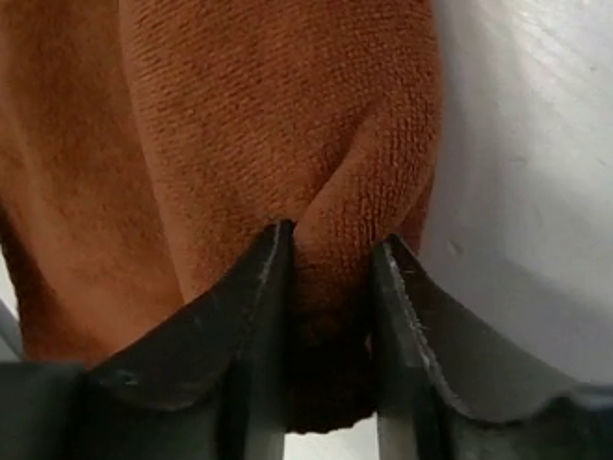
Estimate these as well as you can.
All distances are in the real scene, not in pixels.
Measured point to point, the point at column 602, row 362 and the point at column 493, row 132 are 52 millimetres apart.
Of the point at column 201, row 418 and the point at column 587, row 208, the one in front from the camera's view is the point at column 201, row 418.
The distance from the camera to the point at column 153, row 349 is 86 millimetres.
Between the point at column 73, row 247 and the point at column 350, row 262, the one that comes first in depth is the point at column 350, row 262.
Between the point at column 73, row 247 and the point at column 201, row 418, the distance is 152 millimetres.
